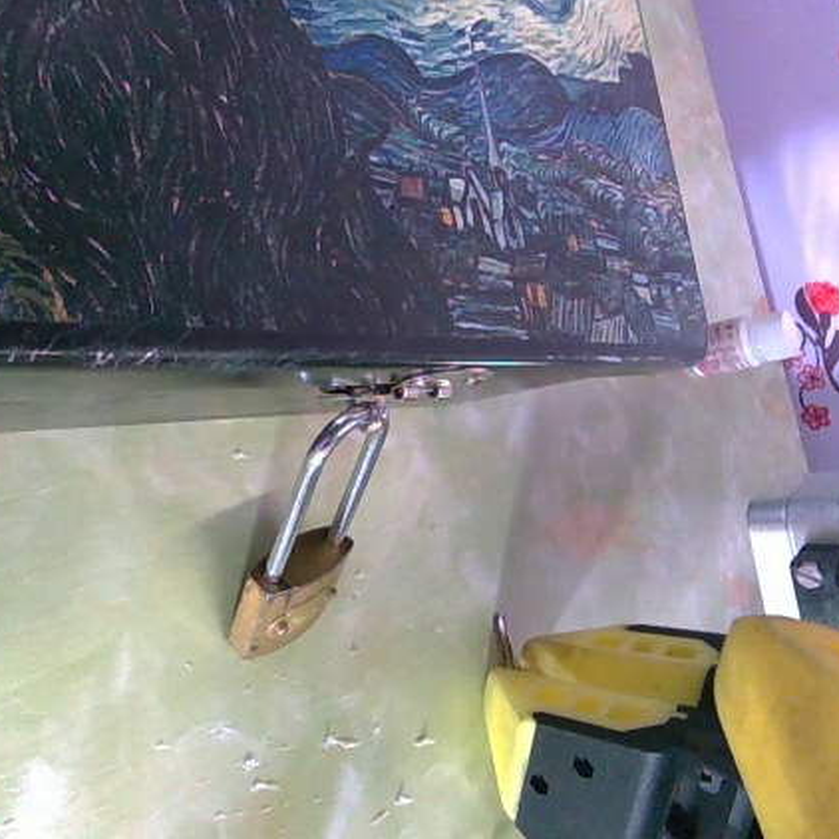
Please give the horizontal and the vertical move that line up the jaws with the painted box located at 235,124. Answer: Lining the jaws up with the painted box located at 235,124 requires a translation of 1.4 cm to the left and 4.8 cm up.
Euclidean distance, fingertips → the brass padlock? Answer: Measured at the fingertips, my distance to the brass padlock is 8.6 cm.
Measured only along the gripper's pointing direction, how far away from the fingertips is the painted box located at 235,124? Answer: In the gripper's forward direction, the gap from the tips to the painted box located at 235,124 measures 4.5 cm.
